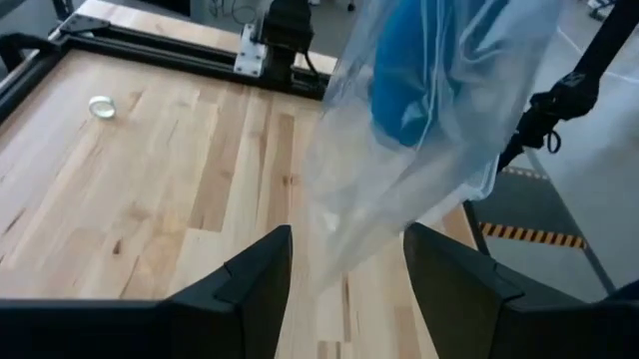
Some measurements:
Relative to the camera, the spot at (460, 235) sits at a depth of 0.544 metres.
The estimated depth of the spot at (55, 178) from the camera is 0.415 metres.
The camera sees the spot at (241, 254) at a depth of 0.077 metres.
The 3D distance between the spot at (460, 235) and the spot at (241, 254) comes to 0.536 metres.
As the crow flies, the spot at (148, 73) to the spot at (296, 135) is 0.291 metres.
